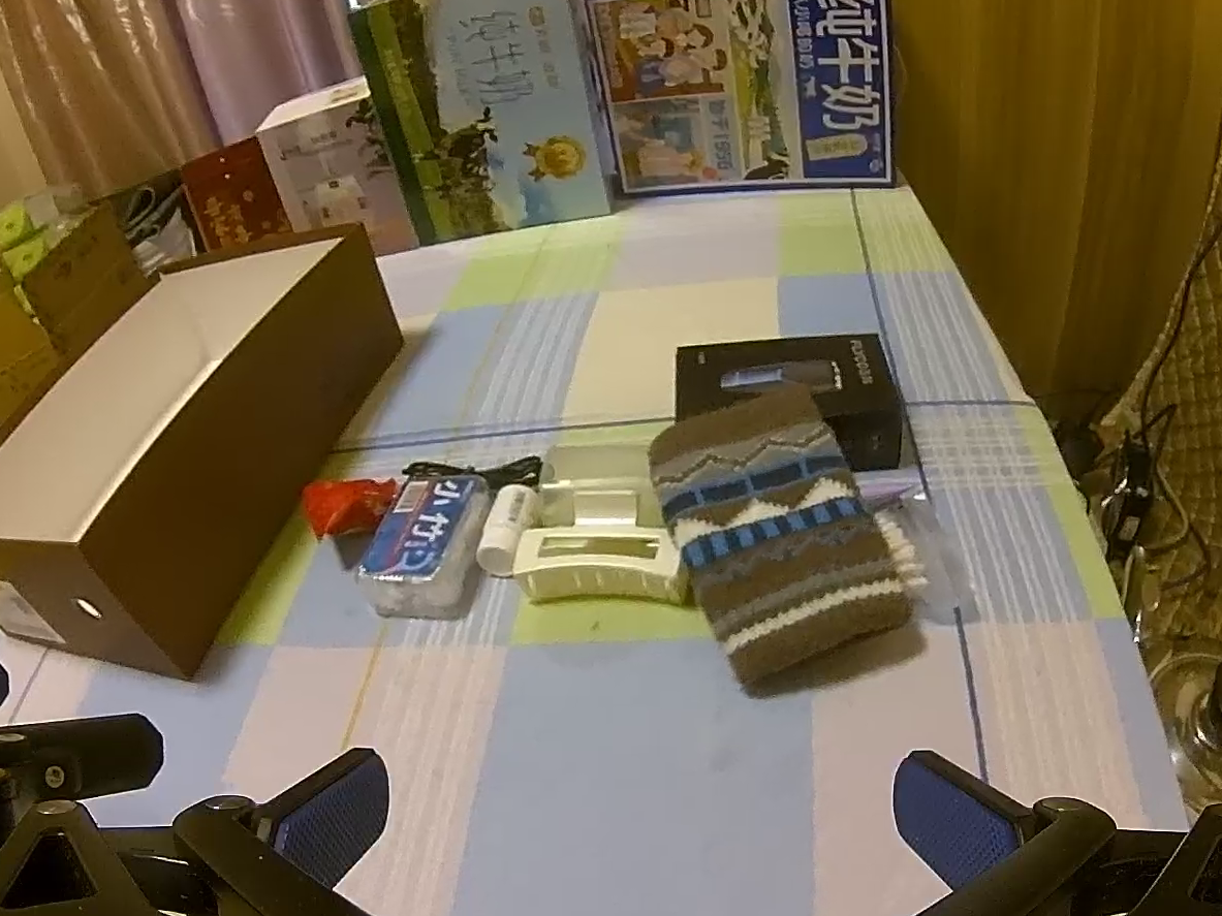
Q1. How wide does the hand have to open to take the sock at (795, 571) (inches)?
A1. Maybe 3 inches.

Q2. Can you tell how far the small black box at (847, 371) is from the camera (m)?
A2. Approximately 0.42 meters.

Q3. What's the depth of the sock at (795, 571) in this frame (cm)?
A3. Roughly 33 centimeters.

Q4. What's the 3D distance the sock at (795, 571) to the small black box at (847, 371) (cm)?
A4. Best guess: 15 centimeters.

